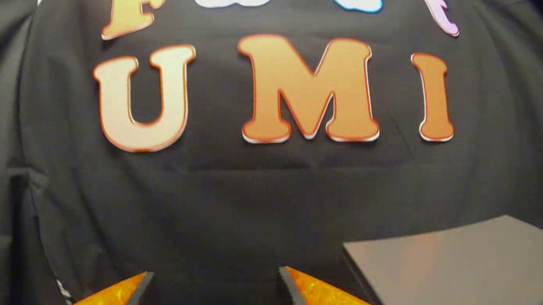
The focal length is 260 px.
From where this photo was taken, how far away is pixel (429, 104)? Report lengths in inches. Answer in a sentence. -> I'd estimate 26.2 inches.
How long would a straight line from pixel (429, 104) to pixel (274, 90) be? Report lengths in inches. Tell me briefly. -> approx 18.8 inches
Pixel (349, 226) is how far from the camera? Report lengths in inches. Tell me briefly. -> 25.3 inches.
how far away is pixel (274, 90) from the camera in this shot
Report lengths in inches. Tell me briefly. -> 24.3 inches.
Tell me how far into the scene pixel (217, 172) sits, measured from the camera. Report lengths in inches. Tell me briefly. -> 24.4 inches or so.
